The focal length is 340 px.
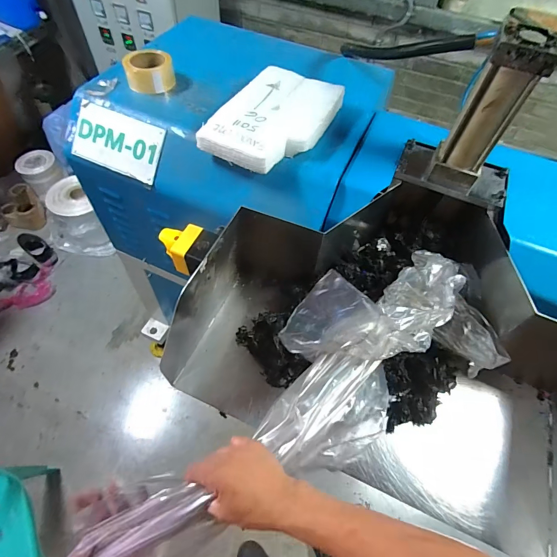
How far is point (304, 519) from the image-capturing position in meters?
0.399

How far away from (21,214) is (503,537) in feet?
8.052

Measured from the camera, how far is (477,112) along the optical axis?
0.619m

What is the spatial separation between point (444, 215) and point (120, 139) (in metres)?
0.871

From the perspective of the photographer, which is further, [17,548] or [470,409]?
[470,409]

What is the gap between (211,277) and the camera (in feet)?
2.164

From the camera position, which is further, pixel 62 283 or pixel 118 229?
pixel 62 283

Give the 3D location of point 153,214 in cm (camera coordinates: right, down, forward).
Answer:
(-32.6, -16.7, 89.8)

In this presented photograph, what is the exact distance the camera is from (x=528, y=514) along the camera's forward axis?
621mm

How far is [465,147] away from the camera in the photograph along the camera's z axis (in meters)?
0.669

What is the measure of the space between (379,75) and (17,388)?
189.5cm

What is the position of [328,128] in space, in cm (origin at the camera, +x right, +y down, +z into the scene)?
(11.3, -33.8, 77.6)

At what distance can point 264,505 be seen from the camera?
0.401m

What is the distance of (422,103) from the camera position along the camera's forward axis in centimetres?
193.8

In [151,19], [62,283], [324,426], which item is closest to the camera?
[324,426]

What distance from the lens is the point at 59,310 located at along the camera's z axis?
1798 mm

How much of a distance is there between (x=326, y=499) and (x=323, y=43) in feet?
7.042

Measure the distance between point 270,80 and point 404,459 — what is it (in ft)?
7.260

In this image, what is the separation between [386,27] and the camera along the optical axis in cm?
170.4

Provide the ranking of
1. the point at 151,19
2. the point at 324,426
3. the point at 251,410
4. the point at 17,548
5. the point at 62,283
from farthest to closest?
the point at 62,283
the point at 151,19
the point at 17,548
the point at 251,410
the point at 324,426

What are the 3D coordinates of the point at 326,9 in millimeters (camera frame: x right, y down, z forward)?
(242, -1354, 1736)

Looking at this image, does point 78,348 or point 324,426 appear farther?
point 78,348

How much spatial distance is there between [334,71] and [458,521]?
103.8 centimetres
